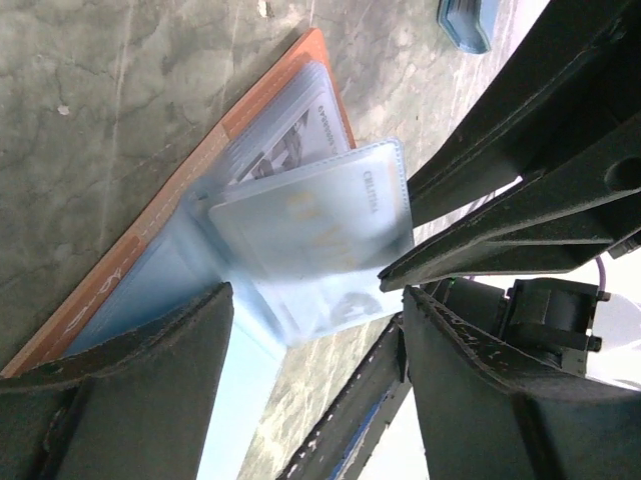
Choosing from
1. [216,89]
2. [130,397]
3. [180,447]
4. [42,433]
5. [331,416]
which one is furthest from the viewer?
[331,416]

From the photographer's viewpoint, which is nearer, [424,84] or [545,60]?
[545,60]

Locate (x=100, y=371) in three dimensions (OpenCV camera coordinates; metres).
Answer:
(-0.038, 0.023, 0.075)

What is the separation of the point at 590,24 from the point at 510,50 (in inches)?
18.50

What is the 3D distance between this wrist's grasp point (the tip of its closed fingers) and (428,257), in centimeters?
4.0

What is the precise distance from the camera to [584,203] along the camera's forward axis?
0.372 ft

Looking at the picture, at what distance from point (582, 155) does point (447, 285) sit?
1.069 ft

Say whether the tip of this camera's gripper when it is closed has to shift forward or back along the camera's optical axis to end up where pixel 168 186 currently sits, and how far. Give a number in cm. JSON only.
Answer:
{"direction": "back", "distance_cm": 2.5}

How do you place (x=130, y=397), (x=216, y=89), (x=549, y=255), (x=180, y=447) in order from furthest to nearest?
1. (x=549, y=255)
2. (x=216, y=89)
3. (x=180, y=447)
4. (x=130, y=397)

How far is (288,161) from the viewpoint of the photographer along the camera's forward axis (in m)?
0.146

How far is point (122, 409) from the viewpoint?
2.96 inches

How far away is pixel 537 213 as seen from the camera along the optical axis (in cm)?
12.1

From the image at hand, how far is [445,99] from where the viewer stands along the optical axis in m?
0.336

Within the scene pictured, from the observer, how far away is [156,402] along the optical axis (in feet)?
0.292

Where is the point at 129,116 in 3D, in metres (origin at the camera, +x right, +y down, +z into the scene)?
(-0.048, -0.031, 0.110)

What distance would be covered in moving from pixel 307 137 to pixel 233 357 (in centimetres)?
8.6

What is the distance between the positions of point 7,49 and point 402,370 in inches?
14.72

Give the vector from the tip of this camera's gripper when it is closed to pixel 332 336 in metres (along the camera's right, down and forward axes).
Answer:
(0.009, 0.038, 0.102)

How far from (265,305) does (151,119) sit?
0.260ft

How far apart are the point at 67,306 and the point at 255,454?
13.5 centimetres

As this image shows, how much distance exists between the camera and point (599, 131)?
0.127 m

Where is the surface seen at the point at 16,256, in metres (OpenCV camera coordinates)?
(-0.066, 0.004, 0.094)

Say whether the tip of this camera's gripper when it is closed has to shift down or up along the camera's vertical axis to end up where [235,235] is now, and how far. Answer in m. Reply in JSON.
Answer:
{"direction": "up", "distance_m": 0.020}

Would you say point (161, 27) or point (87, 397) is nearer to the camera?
point (87, 397)

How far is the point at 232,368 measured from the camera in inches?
6.61

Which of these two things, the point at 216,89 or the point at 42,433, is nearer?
the point at 42,433

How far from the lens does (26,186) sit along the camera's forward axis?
93 millimetres
